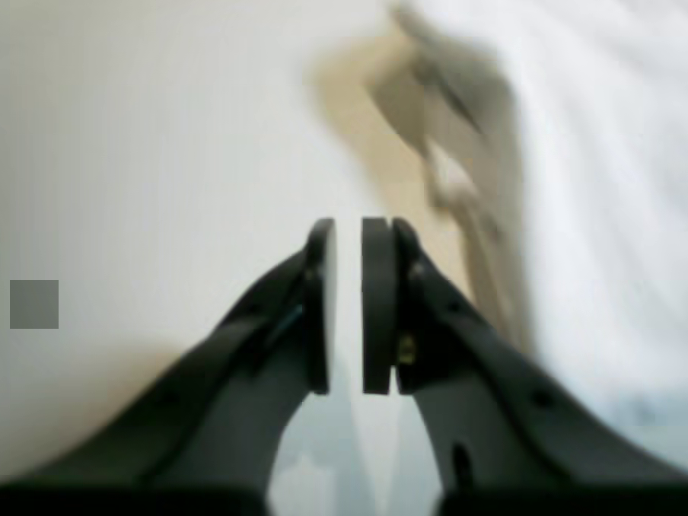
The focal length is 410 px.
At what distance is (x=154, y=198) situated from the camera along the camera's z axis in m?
0.225

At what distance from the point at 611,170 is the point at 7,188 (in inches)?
12.52

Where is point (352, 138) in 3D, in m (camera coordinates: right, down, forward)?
(0.005, -0.064, 0.225)

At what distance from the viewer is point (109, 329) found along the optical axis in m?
0.208

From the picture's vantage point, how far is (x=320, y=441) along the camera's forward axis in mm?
183

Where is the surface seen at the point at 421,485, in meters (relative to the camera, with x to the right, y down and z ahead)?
(0.033, 0.097, 0.173)

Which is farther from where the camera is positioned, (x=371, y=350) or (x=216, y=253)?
(x=216, y=253)

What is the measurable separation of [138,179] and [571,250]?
223mm

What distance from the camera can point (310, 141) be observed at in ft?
0.744

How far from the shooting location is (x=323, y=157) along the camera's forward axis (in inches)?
8.80

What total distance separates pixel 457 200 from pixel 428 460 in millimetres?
123

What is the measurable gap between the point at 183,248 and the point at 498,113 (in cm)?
17.1

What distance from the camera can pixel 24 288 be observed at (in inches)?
8.61

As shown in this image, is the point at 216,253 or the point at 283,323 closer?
the point at 283,323

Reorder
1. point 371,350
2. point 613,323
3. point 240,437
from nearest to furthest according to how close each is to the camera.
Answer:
point 240,437 → point 371,350 → point 613,323

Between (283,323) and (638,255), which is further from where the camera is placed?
(638,255)

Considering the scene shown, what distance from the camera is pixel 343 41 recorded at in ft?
0.800

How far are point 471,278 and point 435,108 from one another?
9.5 cm

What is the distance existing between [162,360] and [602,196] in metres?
0.223

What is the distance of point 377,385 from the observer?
0.102 meters

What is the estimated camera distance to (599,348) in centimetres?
17.1

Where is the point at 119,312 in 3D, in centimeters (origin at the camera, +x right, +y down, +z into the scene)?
(-11.2, 2.7, 21.0)

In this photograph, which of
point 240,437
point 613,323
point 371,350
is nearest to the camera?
point 240,437
